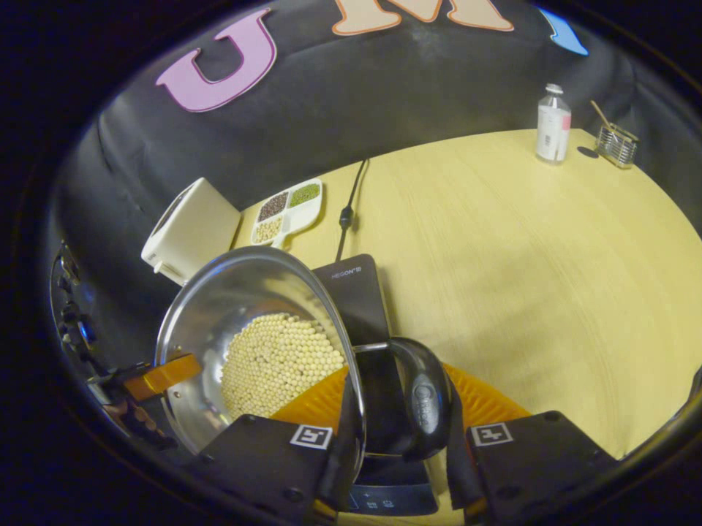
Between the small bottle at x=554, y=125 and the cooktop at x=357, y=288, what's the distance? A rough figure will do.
approximately 43 cm
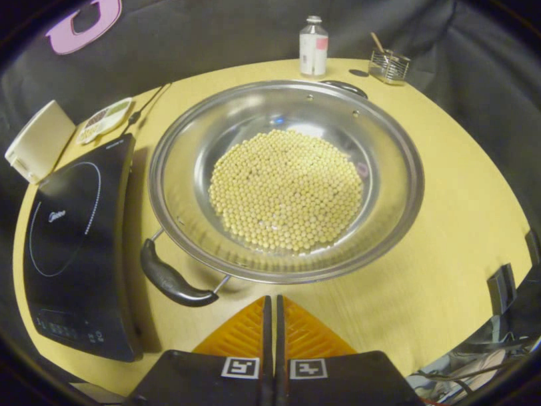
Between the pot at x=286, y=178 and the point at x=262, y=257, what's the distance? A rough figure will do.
approximately 12 cm
